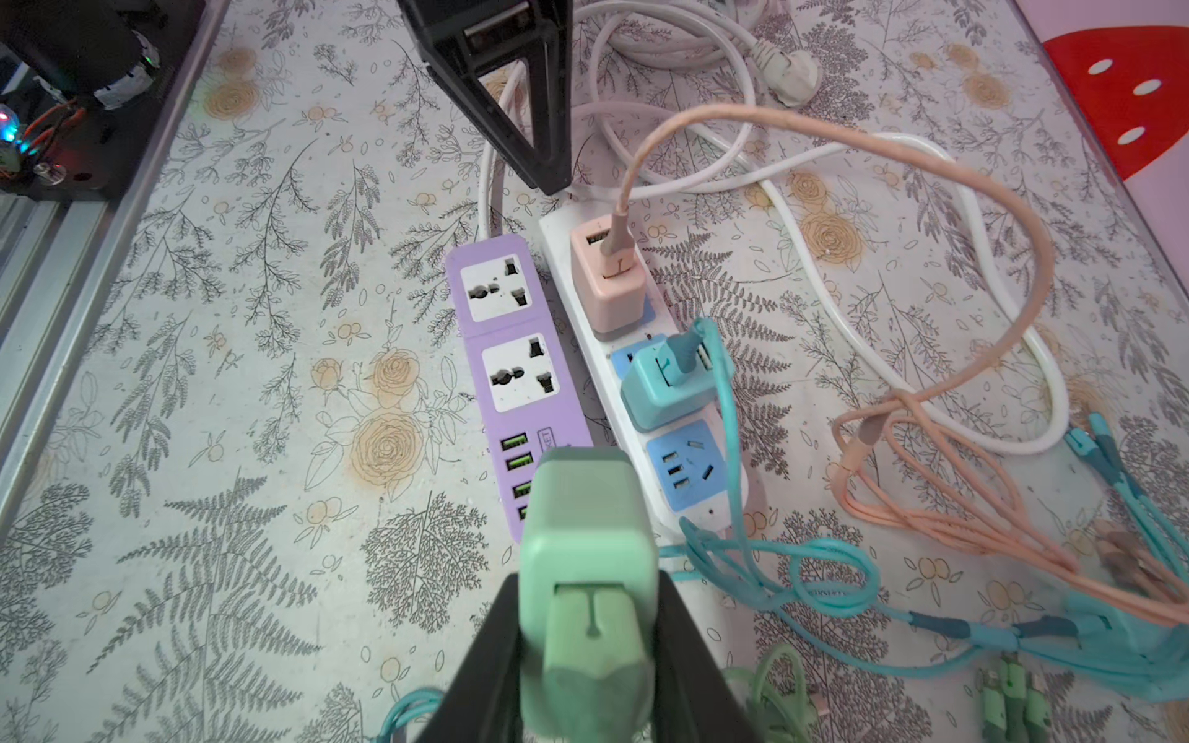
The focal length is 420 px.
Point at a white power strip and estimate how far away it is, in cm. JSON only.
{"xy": [708, 512], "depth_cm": 20.0}
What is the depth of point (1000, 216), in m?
0.306
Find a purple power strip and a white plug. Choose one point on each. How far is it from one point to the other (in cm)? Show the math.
Purple power strip: pixel (526, 393), depth ≈ 21.3 cm
White plug: pixel (790, 73), depth ≈ 30.7 cm
Offset in the image plane ≈ 28.0 cm
Depth offset = 30.7 − 21.3 = 9.4 cm
Total distance = √(offset in the image plane² + depth offset²) = √(28.0² + 9.4²) = 29.5 cm
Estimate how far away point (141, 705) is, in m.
0.187
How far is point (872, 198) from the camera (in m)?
0.307
